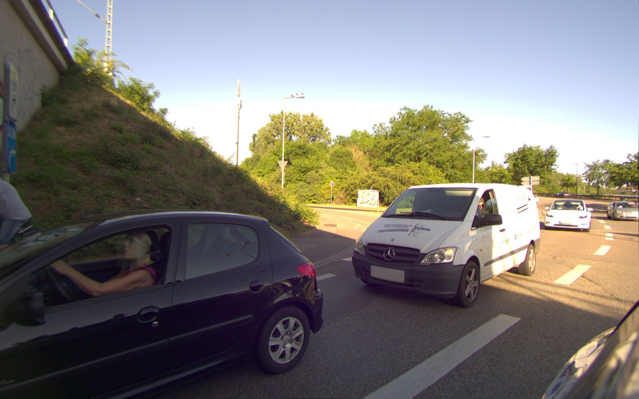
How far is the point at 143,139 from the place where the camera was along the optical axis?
11.9 metres

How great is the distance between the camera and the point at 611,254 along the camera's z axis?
9513mm

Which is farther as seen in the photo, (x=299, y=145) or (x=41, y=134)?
(x=299, y=145)

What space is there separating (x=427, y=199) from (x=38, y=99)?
13.1 meters

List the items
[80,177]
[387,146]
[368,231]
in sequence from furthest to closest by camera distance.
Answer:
1. [387,146]
2. [80,177]
3. [368,231]

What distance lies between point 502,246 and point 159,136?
12.0 m

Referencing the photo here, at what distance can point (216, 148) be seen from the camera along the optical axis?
16.7 m

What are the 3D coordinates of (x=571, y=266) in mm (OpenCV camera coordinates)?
(6103, 1619, 7867)

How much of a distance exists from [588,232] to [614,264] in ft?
31.6

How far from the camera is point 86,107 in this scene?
12593 millimetres

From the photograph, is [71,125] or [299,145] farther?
[299,145]

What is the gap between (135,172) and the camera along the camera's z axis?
9368mm

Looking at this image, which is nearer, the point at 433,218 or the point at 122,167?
the point at 433,218

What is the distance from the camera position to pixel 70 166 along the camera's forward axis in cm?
895

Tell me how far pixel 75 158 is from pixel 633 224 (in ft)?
92.4

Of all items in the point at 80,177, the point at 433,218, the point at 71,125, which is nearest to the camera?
the point at 433,218

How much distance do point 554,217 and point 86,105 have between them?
22.4m

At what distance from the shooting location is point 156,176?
10098 millimetres

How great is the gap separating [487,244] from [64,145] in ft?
36.1

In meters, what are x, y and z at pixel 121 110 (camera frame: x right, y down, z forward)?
(-7.59, -3.20, 12.92)

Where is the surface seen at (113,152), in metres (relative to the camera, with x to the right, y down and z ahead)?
(-6.01, -1.23, 9.83)

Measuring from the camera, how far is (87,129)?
11.1m

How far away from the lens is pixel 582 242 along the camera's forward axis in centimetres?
1222
